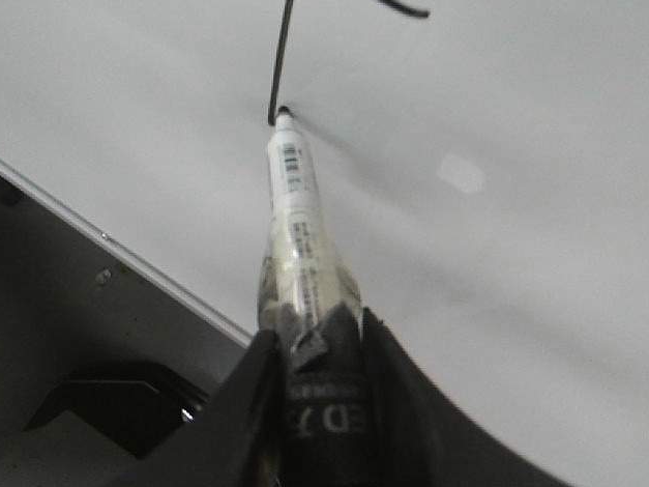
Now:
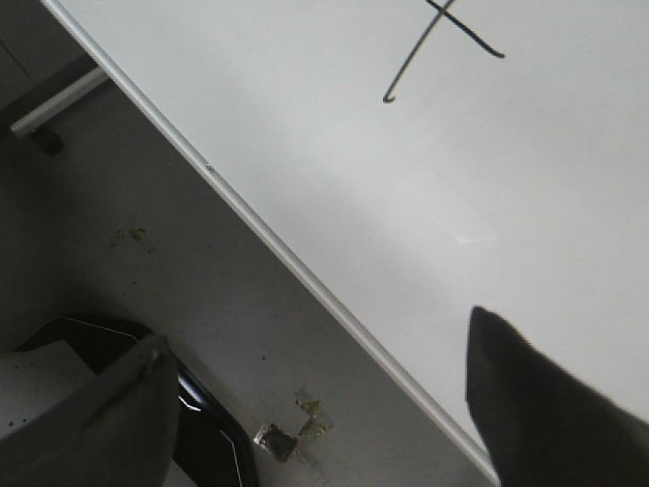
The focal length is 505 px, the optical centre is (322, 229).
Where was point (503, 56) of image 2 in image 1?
[427, 14]
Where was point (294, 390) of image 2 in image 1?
hidden
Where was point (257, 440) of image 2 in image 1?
hidden
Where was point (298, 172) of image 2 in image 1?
[205, 230]
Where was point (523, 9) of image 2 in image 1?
out of view
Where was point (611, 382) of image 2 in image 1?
out of view
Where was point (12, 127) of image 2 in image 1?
out of view
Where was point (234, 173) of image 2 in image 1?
[135, 239]
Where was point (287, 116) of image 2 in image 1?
[161, 162]
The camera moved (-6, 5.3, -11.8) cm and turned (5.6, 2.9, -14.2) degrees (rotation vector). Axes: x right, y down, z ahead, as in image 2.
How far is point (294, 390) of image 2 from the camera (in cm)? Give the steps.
In image 1: hidden, so can't triangulate
Depth: about 99.5 cm
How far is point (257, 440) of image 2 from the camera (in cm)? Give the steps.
In image 1: hidden, so can't triangulate
Depth: about 96.6 cm
